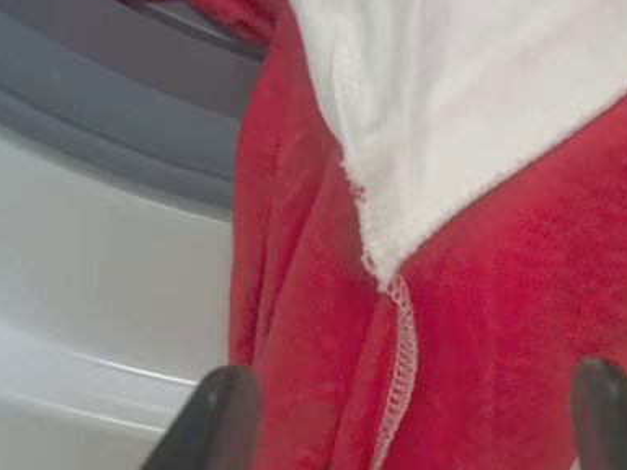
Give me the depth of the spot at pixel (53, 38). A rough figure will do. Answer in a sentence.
I'd say 220 millimetres.
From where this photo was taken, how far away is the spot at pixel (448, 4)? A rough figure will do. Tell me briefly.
Close to 162 millimetres.
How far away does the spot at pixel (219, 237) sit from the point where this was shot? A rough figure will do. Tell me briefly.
Looks like 232 millimetres.
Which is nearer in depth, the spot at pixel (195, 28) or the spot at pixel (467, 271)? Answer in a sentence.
That would be the spot at pixel (467, 271).
